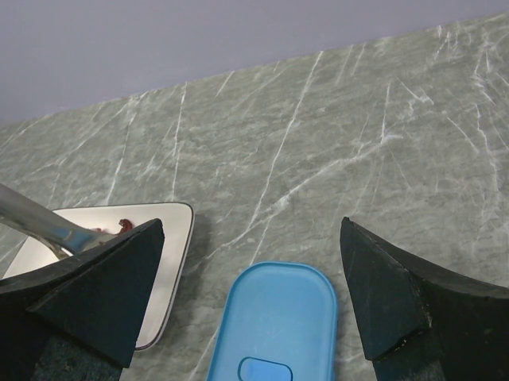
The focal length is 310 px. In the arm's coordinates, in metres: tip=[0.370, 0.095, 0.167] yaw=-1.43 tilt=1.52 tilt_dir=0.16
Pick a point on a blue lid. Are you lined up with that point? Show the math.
Blue lid: at (276, 336)
Going straight down, the gripper lands at: (316, 311)
Offset right in the image ≈ -0.036 m
Offset up in the image ≈ -0.018 m
Image right, in the arm's axes = (cos(yaw), sin(yaw)) = (cos(-1.43), sin(-1.43)) = (0.140, -0.990)
Image up, in the arm's axes = (-sin(yaw), cos(yaw)) = (0.990, 0.140)
Move = offset right × image right + offset up × image up = -0.036 × (0.140, -0.990) + (-0.018) × (0.990, 0.140) = (-0.023, 0.033) m
Target = tip + move = (0.370, 0.095) + (-0.023, 0.033) = (0.347, 0.128) m
Length of the move = √((-0.023)² + 0.033²) = 0.040 m
Lined up (within 0.02 m)? 0.040 ≥ 0.02, so no
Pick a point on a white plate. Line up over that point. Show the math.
White plate: at (34, 255)
Going straight down, the gripper lands at: (316, 311)
Offset right in the image ≈ -0.356 m
Offset up in the image ≈ 0.092 m
Image right, in the arm's axes = (cos(yaw), sin(yaw)) = (cos(-1.43), sin(-1.43)) = (0.140, -0.990)
Image up, in the arm's axes = (-sin(yaw), cos(yaw)) = (0.990, 0.140)
Move = offset right × image right + offset up × image up = -0.356 × (0.140, -0.990) + 0.092 × (0.990, 0.140) = (0.041, 0.365) m
Target = tip + move = (0.370, 0.095) + (0.041, 0.365) = (0.411, 0.460) m
Length of the move = √(0.041² + 0.365²) = 0.367 m
Lined up to begin with (within 0.02 m)? 0.367 ≥ 0.02, so no
